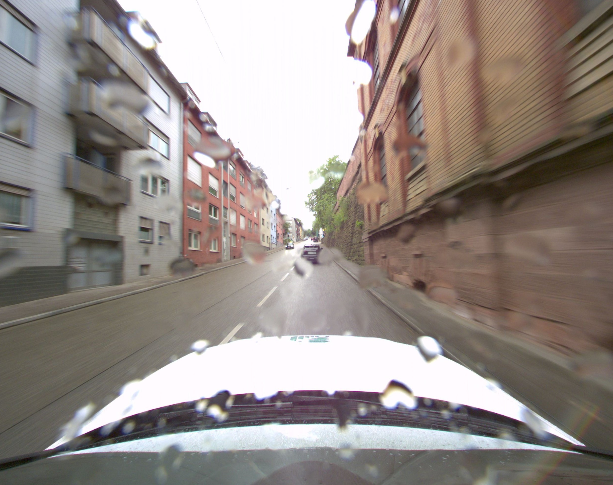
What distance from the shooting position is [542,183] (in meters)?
3.17

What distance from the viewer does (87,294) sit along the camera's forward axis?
28.7 feet

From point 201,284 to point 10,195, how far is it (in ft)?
21.0

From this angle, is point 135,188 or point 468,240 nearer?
point 468,240

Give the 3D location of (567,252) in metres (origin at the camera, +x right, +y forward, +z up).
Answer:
(3.15, 2.90, -0.12)

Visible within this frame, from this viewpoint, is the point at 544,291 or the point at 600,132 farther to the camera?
the point at 544,291

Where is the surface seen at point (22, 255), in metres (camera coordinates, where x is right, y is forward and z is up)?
(-8.79, 7.37, -0.40)

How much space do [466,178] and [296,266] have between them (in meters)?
14.5

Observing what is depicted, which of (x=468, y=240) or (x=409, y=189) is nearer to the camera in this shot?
(x=468, y=240)

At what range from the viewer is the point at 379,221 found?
1082 centimetres

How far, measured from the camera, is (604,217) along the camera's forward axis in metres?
2.53

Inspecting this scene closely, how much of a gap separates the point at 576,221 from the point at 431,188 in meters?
3.38

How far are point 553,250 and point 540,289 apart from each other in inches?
22.3

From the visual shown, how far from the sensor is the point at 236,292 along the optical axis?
8.18 metres

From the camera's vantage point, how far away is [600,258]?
2564 millimetres

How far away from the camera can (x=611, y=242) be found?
248cm

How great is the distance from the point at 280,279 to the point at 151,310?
18.1 feet

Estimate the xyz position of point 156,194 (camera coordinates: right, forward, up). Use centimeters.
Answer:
(-902, 1437, 285)

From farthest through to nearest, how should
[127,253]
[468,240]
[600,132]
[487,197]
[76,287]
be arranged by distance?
[127,253] > [76,287] > [468,240] > [487,197] > [600,132]

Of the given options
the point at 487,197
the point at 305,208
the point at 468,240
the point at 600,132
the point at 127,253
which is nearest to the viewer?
the point at 600,132

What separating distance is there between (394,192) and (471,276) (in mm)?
4902

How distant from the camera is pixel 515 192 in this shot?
3606 millimetres

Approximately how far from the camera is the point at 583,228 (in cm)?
272
